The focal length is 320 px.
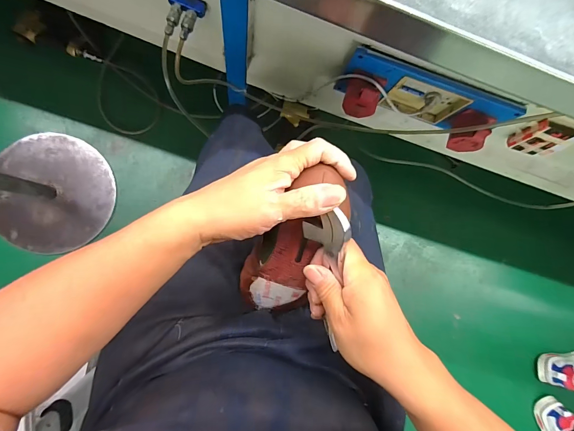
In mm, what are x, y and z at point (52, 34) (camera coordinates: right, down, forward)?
(-675, -519, 908)

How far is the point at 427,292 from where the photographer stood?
1070mm

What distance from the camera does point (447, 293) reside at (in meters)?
1.07

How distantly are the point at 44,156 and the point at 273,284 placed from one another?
884 mm

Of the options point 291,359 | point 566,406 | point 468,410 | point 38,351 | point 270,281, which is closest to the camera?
point 38,351

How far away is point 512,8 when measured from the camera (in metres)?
0.32

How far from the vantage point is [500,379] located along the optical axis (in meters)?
1.07

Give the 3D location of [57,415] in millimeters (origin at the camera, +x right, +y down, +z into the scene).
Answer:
(-405, 353, 558)

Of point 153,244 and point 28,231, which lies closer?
point 153,244

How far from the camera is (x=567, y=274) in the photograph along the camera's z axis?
1.09 m

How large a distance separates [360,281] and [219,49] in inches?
25.66

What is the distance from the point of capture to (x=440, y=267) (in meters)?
1.07

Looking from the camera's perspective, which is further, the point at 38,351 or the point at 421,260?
the point at 421,260

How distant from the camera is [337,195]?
24.5 centimetres

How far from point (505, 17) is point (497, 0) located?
0.065ft

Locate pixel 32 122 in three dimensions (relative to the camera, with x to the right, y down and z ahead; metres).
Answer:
(-0.747, -0.274, 0.927)

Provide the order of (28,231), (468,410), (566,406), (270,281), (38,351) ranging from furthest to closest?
(566,406), (28,231), (270,281), (468,410), (38,351)

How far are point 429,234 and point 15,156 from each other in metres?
1.43

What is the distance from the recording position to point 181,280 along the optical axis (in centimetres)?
38.2

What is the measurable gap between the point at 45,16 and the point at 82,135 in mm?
337

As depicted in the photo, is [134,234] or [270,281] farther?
[270,281]

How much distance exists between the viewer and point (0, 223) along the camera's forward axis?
872 millimetres

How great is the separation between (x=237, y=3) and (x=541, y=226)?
1.14 meters
